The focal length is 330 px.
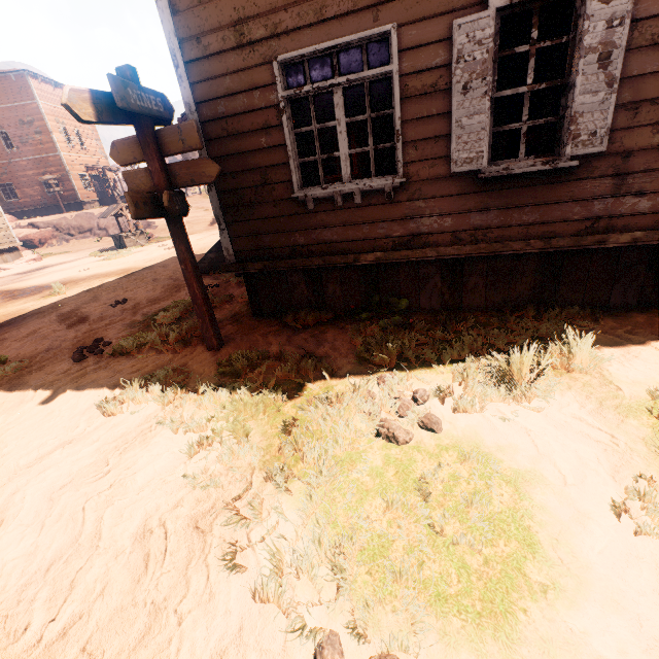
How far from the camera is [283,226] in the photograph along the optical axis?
4691 millimetres

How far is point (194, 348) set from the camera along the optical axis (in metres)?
4.79

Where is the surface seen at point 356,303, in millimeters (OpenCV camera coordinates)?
(418, -402, 5047)

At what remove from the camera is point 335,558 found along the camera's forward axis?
6.06ft

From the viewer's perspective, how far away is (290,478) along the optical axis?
7.96 feet

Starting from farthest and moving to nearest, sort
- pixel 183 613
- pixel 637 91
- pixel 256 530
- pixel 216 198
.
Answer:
pixel 216 198 → pixel 637 91 → pixel 256 530 → pixel 183 613

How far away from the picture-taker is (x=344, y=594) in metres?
1.60

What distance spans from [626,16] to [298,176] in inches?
136

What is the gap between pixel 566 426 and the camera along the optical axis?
2.54 m

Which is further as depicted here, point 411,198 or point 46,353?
point 46,353

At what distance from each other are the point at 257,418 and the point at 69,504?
1.53 meters

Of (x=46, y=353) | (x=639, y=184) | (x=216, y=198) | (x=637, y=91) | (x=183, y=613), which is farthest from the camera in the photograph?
(x=46, y=353)

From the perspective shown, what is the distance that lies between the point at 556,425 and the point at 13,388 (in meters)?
6.66

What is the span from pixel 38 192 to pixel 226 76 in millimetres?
38861

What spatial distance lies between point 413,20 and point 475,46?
0.69 m

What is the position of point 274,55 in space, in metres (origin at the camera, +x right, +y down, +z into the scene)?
(-0.64, -3.17, 3.81)

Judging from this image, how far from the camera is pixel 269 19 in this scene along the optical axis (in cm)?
368

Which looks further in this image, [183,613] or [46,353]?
[46,353]

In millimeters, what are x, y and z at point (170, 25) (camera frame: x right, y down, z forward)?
(-1902, -3638, 3939)

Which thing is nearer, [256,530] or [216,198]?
[256,530]

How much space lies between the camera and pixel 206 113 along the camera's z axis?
430cm

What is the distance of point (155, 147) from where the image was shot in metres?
3.60

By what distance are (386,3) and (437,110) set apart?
1.13 metres
